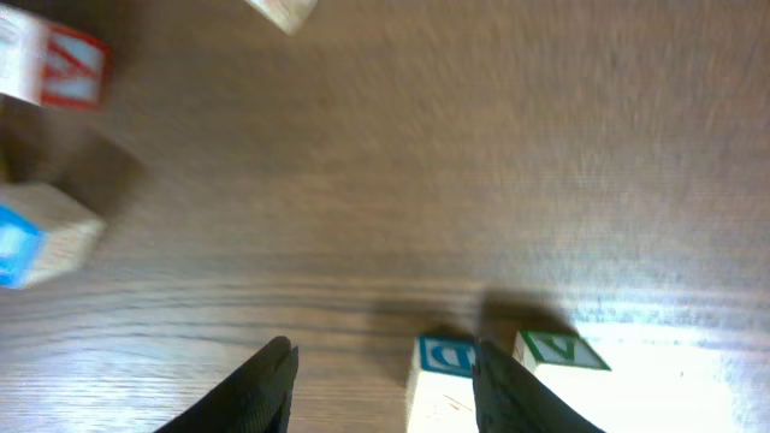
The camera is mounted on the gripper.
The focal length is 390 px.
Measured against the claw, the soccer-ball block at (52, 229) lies left.
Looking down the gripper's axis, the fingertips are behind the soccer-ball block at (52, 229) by 0.07 m.
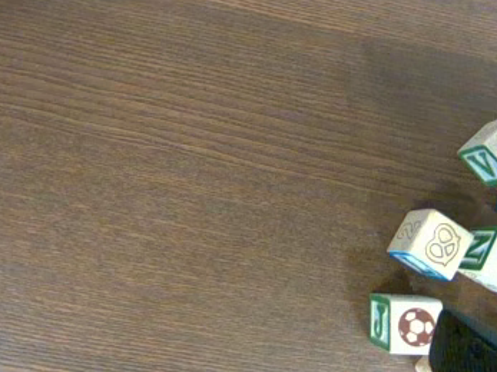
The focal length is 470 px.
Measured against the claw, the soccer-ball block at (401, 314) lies right.
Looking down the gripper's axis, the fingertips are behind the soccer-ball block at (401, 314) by 0.13 m.
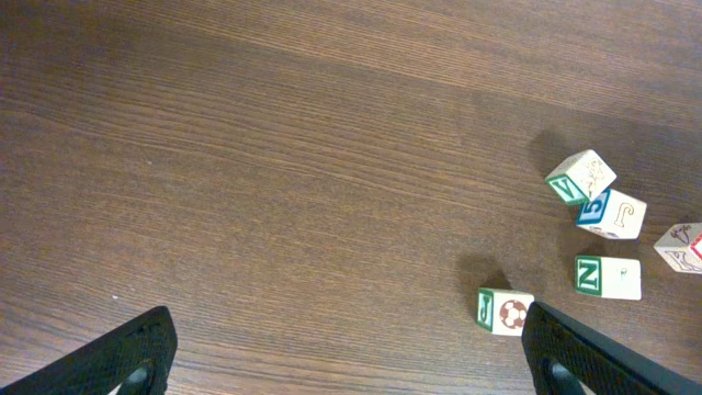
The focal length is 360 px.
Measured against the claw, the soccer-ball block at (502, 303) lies right.
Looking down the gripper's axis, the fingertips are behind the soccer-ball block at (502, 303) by 0.13 m.
